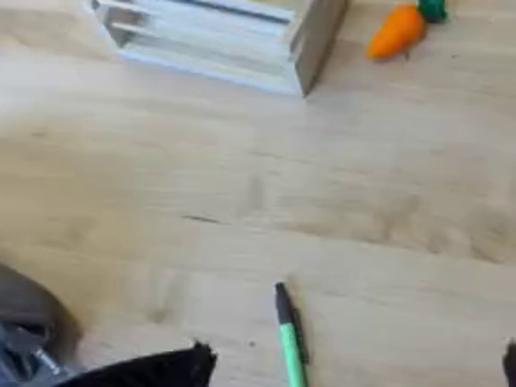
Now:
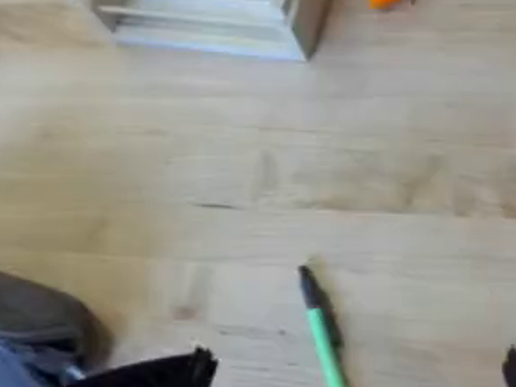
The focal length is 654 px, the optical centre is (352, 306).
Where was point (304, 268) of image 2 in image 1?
[281, 285]
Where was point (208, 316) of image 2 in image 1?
[179, 321]
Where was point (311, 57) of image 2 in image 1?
[308, 95]
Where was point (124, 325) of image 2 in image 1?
[93, 322]
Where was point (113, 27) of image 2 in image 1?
[121, 43]
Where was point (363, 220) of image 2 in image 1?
[341, 247]
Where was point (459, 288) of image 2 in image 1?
[425, 318]
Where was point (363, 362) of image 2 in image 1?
[326, 379]
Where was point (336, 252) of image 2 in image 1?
[312, 273]
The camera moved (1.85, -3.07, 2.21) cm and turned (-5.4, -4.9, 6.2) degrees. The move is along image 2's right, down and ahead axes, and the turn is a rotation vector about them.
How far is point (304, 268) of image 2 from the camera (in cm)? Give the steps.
In image 1: (281, 285)
Lens distortion: small
With the camera's turn undone = (281, 285) rotated by (5.4, 4.9, -6.2) degrees = (332, 228)
Disparity in y = 228 - 268 = -40 px
Pixels from centre = 228 - 306 = -78 px
Depth = (focal length · move down - pixels from centre · move ahead) / disparity = (654 · (-3.07) - (-78) · 2.21) / (-40) = (-2007.78 - (-172.38)) / (-40) = -1835.4 / (-40) = 45.9 cm
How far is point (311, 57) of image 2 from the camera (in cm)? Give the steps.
In image 1: (308, 95)
Lens distortion: small
With the camera's turn undone = (308, 95) rotated by (5.4, 4.9, -6.2) degrees = (337, 29)
Disparity in y = 29 - 57 = -28 px
Pixels from centre = 29 - 306 = -277 px
Depth = (focal length · move down - pixels from centre · move ahead) / disparity = (654 · (-3.07) - (-277) · 2.21) / (-28) = (-2007.78 - (-612.17)) / (-28) = -1395.61 / (-28) = 49.8 cm
